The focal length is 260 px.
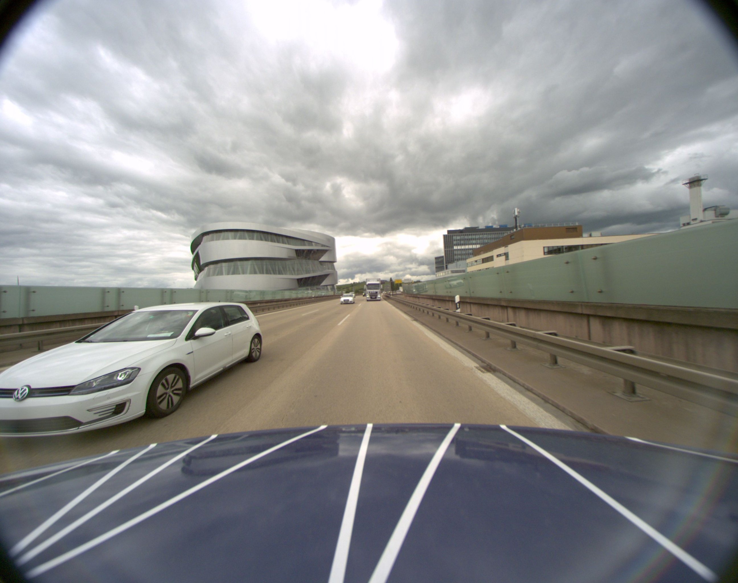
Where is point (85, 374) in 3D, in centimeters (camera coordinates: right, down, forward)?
(-335, 94, 305)

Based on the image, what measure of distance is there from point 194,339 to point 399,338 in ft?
20.9

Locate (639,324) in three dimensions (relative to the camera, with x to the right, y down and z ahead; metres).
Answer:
(3.97, 0.45, 3.83)

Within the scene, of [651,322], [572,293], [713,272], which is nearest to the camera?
[713,272]

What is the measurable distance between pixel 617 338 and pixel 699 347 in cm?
112

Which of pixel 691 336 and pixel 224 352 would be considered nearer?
pixel 691 336

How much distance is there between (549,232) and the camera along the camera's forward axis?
225 ft

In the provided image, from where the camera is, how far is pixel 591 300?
4.86m

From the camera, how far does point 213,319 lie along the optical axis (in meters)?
4.76

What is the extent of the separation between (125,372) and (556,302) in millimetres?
7692

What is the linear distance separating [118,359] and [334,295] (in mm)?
68050

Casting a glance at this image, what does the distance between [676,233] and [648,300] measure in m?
100

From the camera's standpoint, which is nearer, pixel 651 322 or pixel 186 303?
pixel 651 322

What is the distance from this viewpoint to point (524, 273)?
6.96 m

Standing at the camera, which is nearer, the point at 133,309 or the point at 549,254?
the point at 133,309

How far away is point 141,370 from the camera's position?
3233 mm

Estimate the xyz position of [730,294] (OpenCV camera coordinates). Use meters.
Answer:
(4.11, 0.00, 2.96)

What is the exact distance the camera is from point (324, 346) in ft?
26.8

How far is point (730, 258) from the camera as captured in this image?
9.64ft

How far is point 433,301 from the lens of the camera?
58.9ft

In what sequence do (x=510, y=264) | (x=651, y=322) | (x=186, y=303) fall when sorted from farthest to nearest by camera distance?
1. (x=510, y=264)
2. (x=186, y=303)
3. (x=651, y=322)

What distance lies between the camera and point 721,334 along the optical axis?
9.63 ft

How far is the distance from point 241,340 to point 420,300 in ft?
62.1
